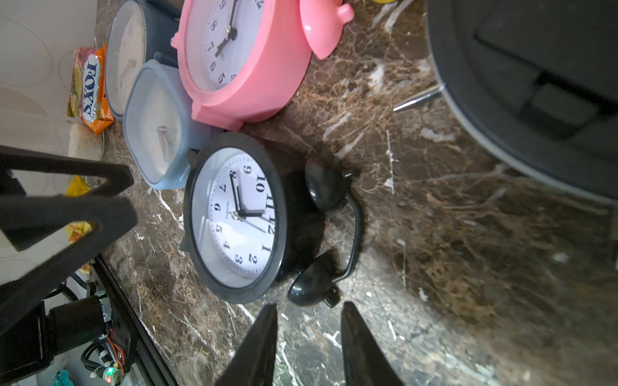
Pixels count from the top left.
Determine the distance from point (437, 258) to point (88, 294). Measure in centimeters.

54.1 cm

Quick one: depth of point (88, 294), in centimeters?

37.8 cm

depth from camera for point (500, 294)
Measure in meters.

0.098 m

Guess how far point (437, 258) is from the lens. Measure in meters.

0.112 m

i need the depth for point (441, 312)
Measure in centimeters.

11.1 cm

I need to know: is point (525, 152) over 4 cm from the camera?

yes

